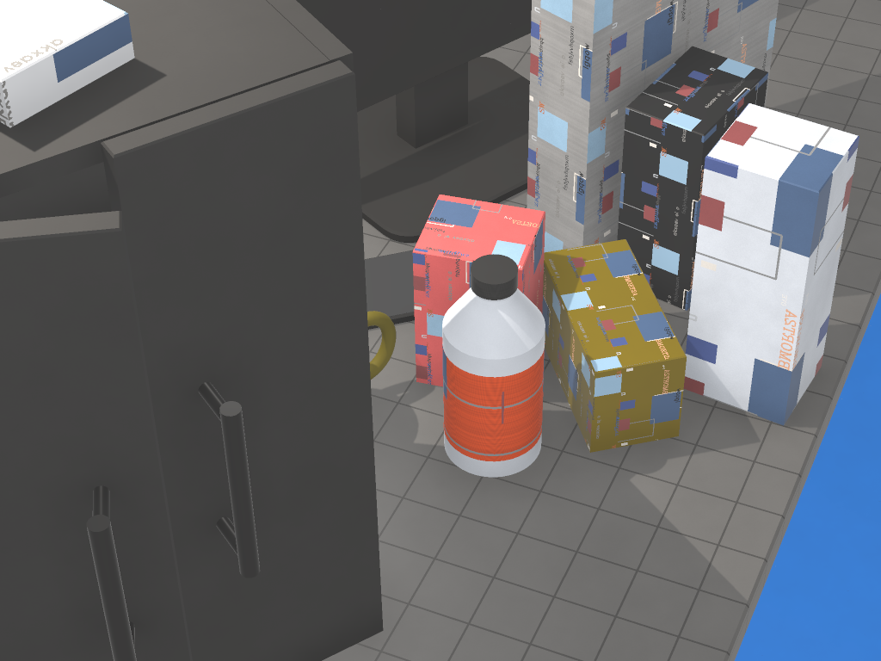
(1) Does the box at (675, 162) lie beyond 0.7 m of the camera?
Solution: Yes.
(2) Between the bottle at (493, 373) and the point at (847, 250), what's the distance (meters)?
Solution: Roughly 0.38 m in a straight line.
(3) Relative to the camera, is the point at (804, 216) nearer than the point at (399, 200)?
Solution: Yes.
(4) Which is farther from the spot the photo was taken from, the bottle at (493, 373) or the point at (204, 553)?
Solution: The bottle at (493, 373), I'd say.
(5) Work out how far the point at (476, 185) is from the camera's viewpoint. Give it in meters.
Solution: The camera is 1.47 m from the point at (476, 185).
